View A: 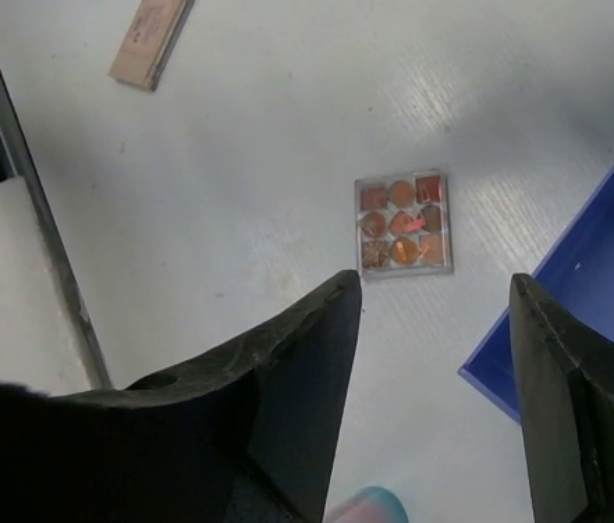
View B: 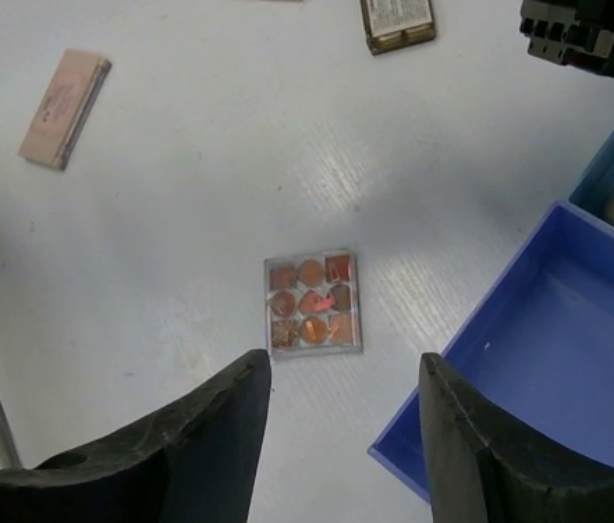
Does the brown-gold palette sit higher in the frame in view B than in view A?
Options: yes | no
no

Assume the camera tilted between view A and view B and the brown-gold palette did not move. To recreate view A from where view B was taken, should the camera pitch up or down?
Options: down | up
down

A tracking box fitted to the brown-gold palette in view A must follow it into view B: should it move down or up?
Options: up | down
down

